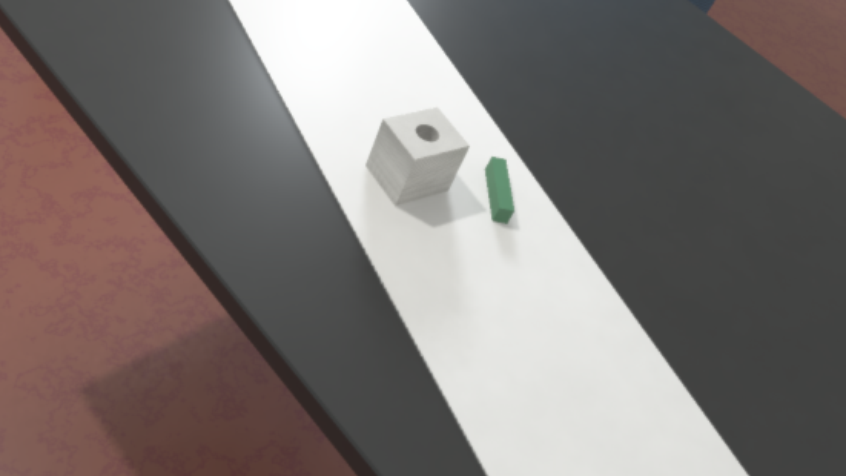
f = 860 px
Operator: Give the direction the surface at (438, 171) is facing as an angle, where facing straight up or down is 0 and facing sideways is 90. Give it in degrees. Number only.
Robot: 90
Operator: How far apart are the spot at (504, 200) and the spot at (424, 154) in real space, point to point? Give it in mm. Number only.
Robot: 101
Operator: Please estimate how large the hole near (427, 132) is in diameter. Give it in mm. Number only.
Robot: 23
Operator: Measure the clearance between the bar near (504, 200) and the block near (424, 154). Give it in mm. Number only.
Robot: 41
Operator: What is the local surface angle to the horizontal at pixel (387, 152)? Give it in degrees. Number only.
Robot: 90
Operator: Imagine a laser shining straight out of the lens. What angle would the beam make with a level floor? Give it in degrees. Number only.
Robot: 45
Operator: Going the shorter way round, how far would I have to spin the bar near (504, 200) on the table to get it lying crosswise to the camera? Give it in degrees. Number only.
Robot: 87
